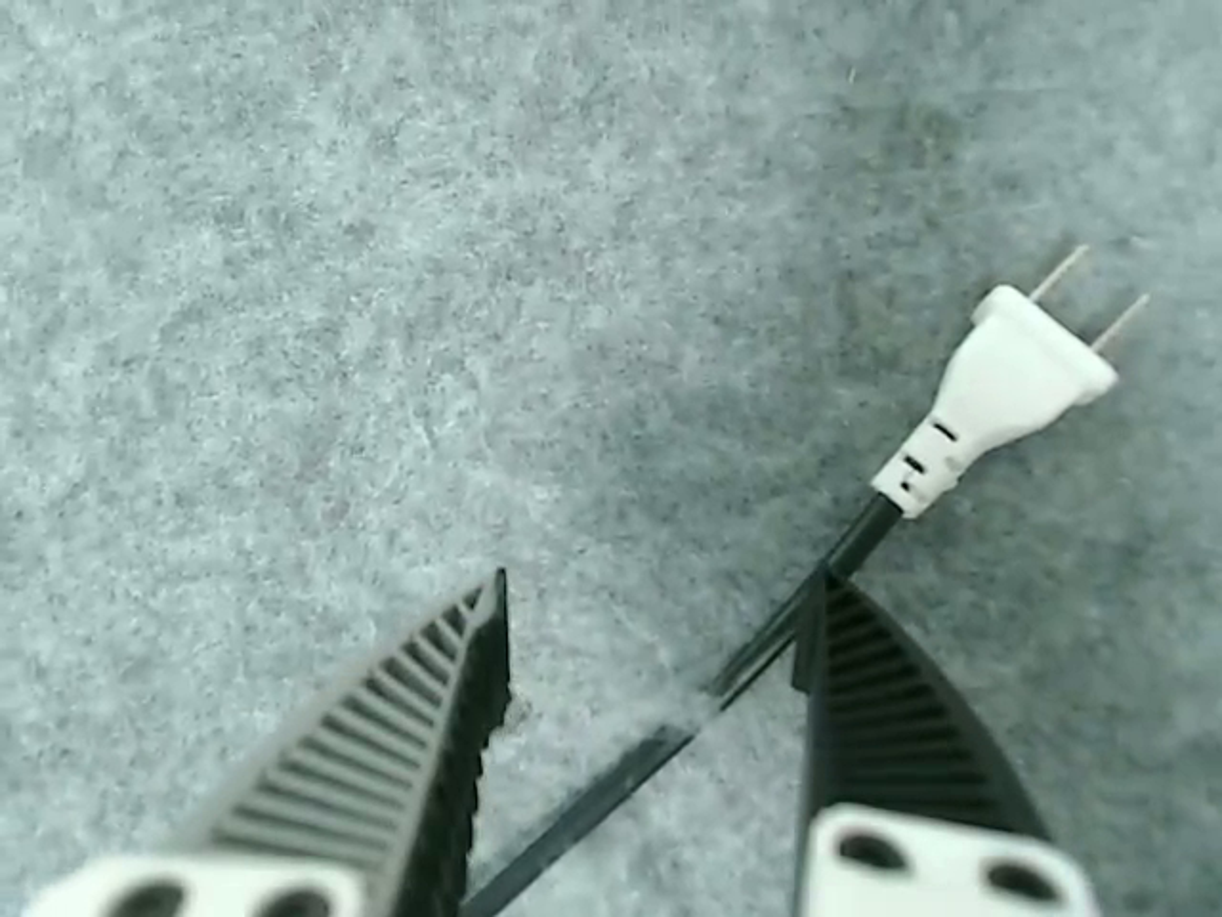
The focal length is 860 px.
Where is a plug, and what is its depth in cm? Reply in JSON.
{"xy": [1020, 371], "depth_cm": 13.9}
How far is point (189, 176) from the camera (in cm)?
18.1
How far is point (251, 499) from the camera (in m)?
0.173
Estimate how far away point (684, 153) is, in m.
0.164
